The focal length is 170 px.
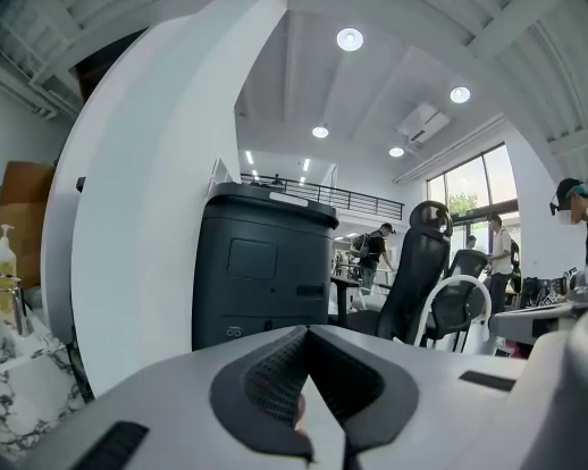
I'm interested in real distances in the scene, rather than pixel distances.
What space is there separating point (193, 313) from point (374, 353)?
1.944ft

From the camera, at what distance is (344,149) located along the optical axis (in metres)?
5.760

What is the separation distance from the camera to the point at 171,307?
1.099 feet

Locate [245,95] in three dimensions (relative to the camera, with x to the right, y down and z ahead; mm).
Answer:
(-1506, -4228, 4376)

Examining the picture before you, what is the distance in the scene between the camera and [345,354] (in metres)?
0.070

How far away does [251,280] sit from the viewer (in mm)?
535

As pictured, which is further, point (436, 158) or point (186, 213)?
point (436, 158)

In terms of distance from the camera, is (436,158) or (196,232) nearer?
(196,232)

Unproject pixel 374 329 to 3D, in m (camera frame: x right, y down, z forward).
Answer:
(0.420, 0.502, 0.775)

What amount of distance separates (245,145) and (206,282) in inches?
239.45

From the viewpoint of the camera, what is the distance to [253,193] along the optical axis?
503 mm

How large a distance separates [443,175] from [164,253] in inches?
291.67

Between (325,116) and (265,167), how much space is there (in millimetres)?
2712

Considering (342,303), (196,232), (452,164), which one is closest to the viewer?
(196,232)

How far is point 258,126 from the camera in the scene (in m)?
5.293

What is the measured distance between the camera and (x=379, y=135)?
5022 mm

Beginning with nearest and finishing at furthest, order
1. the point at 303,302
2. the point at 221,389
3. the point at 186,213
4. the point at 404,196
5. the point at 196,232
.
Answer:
1. the point at 221,389
2. the point at 186,213
3. the point at 196,232
4. the point at 303,302
5. the point at 404,196

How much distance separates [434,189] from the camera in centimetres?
511.2

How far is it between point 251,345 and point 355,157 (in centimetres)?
690.0

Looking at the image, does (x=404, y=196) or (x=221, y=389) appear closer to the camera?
(x=221, y=389)

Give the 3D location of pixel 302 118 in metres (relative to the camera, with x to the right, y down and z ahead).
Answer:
(0.239, -3.870, 5.113)

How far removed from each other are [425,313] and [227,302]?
58.4 cm

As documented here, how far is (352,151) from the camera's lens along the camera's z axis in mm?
5805
